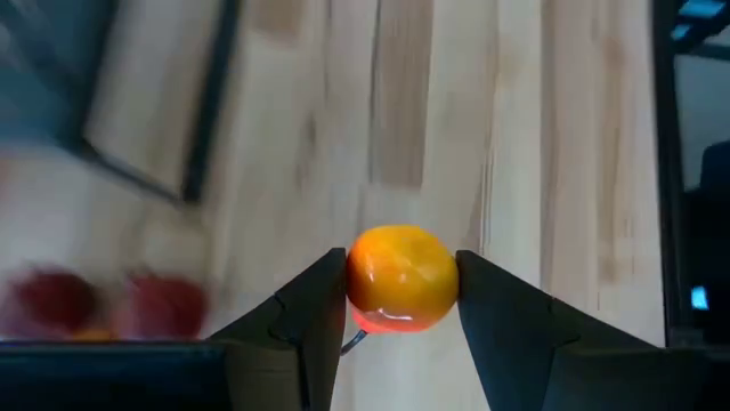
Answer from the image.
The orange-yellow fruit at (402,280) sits 9 cm from the camera.
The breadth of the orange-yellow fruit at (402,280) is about 3 cm.
